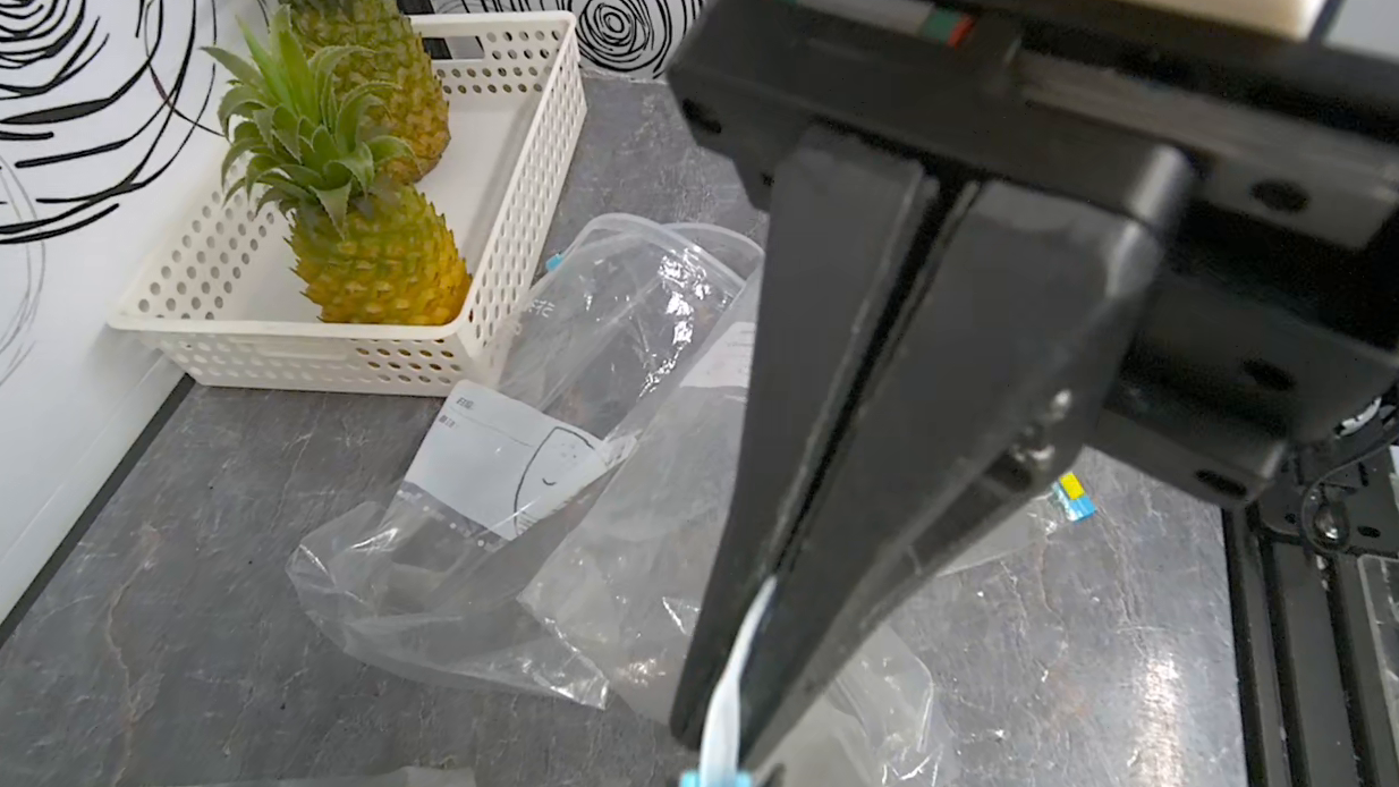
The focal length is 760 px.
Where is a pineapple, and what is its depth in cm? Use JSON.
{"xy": [382, 270], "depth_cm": 47.3}
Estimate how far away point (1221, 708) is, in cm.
38.4
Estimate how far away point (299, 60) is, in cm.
40.9
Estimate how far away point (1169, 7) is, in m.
0.090
